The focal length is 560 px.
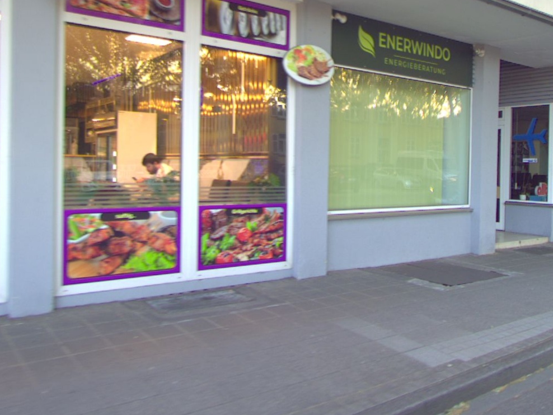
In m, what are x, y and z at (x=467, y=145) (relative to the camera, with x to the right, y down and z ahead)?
(3.05, -0.95, 8.71)

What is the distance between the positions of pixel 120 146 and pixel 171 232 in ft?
13.6

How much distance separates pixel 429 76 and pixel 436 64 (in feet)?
0.62

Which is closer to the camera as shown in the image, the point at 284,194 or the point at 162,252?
the point at 162,252

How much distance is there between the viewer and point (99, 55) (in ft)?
31.9

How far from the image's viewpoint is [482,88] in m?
8.38

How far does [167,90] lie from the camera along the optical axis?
9.53 meters

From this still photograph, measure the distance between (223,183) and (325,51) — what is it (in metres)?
2.14

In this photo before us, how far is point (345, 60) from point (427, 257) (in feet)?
9.88

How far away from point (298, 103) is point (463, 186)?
3720 millimetres

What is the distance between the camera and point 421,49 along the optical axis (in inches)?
300

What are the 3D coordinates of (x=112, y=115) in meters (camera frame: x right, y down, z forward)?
(-2.79, -1.51, 9.53)

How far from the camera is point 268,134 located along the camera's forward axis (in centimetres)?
678

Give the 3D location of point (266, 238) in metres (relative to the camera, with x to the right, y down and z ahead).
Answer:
(-0.11, 0.34, 6.38)

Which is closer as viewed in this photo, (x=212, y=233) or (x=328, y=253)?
(x=212, y=233)

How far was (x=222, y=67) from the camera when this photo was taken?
7.84 meters

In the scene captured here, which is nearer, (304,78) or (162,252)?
(162,252)

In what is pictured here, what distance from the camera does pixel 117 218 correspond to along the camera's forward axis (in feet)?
17.6

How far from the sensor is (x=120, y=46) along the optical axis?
29.5 feet

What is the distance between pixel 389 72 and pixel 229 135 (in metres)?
2.39

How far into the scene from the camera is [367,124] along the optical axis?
7.95 metres

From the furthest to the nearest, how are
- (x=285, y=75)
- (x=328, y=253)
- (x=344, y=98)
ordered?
(x=344, y=98) → (x=328, y=253) → (x=285, y=75)

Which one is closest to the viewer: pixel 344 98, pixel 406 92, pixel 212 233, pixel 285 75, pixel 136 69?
pixel 212 233
